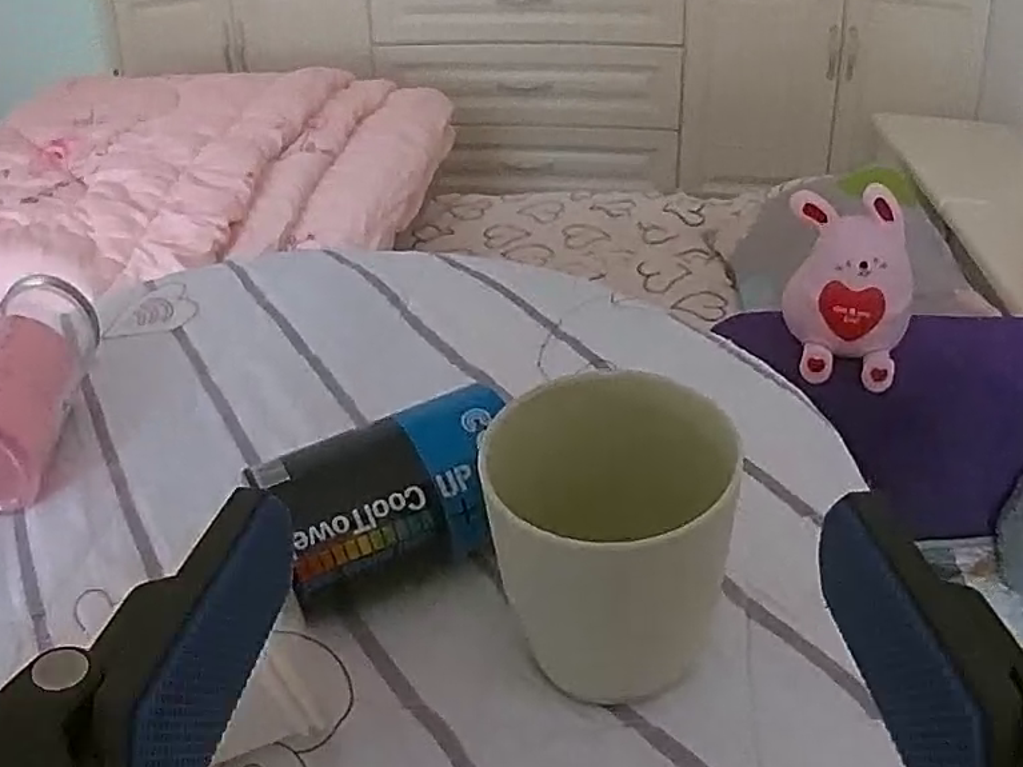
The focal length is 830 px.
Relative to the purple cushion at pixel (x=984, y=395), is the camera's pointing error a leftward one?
yes
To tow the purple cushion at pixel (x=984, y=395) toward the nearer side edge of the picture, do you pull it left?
no
